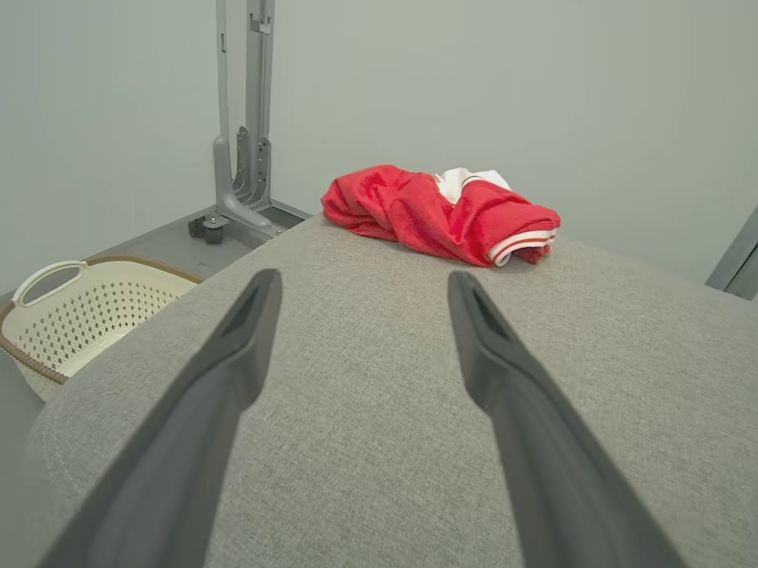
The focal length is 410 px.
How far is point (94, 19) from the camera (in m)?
0.617
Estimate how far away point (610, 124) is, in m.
0.668
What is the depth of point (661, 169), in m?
0.656
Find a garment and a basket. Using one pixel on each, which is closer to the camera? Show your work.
Garment: at (440, 216), depth ≈ 39.2 cm
Basket: at (90, 309), depth ≈ 69.1 cm
Depths: 39.2 < 69.1
Answer: garment
